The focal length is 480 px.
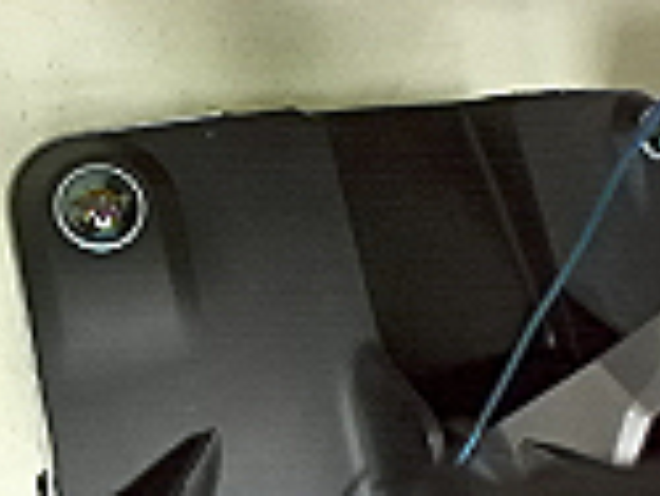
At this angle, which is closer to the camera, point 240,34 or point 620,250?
point 620,250

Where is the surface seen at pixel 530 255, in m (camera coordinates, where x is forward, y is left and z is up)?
(0.467, -0.187, -0.007)

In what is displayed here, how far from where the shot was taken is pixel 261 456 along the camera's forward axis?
12.23 inches

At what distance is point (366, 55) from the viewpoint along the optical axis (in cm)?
74.2

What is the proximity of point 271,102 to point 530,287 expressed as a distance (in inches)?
16.31

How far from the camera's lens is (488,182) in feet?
1.597

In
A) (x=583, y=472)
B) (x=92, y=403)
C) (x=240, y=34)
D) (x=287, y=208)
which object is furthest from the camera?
(x=240, y=34)

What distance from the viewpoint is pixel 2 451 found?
1.648 feet

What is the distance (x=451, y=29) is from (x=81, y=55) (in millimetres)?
579

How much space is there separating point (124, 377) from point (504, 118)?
402mm

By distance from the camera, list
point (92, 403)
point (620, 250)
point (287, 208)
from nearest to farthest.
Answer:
point (92, 403) < point (287, 208) < point (620, 250)

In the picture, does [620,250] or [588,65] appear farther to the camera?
[588,65]

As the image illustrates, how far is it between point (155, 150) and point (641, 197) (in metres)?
0.480

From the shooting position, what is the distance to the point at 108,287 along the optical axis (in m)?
0.292

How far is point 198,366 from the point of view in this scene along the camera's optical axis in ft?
1.007

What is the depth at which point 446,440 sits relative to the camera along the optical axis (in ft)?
1.036

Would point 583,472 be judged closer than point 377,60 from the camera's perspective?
Yes

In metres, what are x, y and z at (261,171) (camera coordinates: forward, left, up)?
(0.345, 0.050, 0.056)

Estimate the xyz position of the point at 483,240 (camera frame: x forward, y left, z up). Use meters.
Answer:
(0.468, -0.144, 0.008)

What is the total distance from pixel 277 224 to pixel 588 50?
0.890m

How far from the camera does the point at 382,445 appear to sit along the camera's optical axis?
1.090ft

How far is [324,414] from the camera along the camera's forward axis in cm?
32.9

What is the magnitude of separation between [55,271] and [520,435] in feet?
1.016
